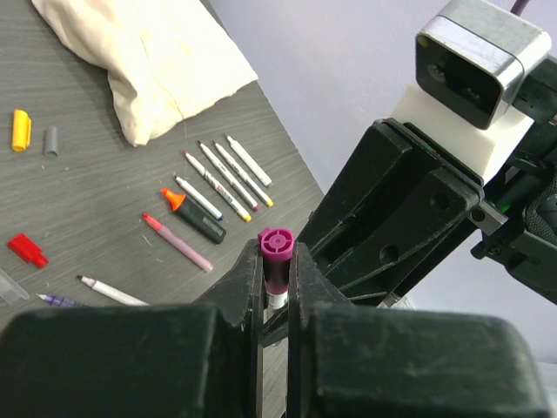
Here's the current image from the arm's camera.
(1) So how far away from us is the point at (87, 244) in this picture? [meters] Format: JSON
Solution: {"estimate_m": 0.341}
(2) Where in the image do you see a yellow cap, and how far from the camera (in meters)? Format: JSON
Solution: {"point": [21, 129], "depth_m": 0.331}
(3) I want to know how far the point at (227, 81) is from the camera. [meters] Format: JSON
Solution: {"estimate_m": 0.543}
